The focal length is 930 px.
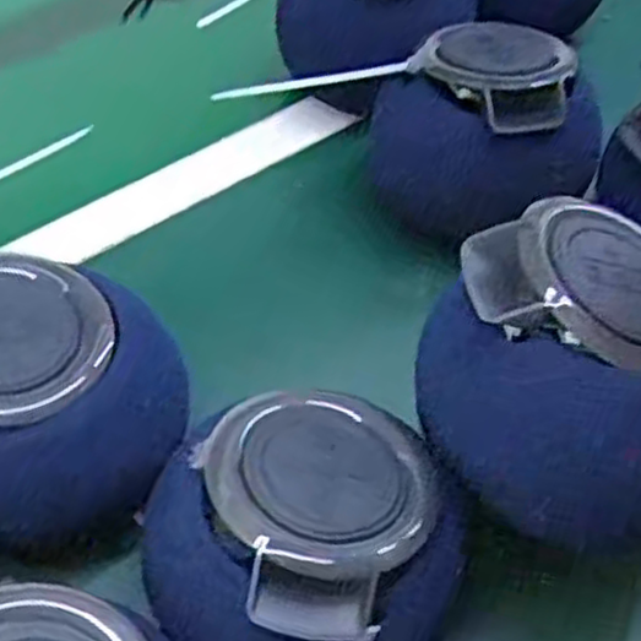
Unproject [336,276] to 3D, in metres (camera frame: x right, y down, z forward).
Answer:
(0.010, -0.028, 0.604)

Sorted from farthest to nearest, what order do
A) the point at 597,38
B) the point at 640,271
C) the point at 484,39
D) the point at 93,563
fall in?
the point at 597,38
the point at 484,39
the point at 93,563
the point at 640,271

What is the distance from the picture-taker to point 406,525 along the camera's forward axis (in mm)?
349

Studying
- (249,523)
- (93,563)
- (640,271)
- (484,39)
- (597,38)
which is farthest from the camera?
(597,38)

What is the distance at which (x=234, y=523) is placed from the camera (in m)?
0.340

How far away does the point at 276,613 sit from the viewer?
331 mm

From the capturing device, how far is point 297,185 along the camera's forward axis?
0.607 metres

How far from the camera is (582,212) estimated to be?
0.397 metres

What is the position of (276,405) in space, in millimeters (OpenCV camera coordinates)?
(-19, 36, 394)

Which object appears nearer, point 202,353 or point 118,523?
point 118,523

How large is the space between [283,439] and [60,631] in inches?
4.31

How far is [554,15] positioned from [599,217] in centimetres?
50.4

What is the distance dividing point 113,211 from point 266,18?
0.173 meters

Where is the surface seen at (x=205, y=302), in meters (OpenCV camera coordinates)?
(-0.074, -0.012, 0.596)

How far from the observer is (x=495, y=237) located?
37.5cm

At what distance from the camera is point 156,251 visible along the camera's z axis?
588mm

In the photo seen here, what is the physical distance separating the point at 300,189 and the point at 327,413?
25.1 cm

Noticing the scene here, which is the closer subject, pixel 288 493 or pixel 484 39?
pixel 288 493

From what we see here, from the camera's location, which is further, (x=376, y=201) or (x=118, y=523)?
(x=376, y=201)

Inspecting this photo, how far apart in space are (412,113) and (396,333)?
14.0 cm

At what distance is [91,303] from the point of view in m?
0.425

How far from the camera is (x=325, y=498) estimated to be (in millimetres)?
353

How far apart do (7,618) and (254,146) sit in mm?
445
